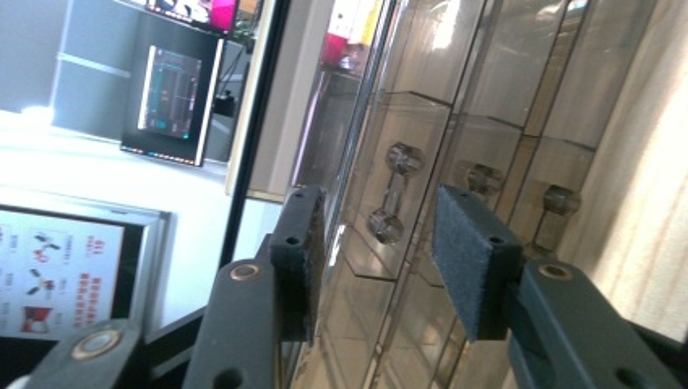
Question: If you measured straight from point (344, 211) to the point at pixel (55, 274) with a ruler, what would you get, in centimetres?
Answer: Around 159 centimetres

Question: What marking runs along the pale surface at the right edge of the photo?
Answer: It has a wood-grain pattern of light brown streaks.

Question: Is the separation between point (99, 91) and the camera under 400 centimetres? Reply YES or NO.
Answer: YES

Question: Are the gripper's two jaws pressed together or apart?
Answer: Apart, with a gap between them.

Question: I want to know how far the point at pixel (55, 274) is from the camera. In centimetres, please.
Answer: Around 128 centimetres

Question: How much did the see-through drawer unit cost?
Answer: The photo can't tell.

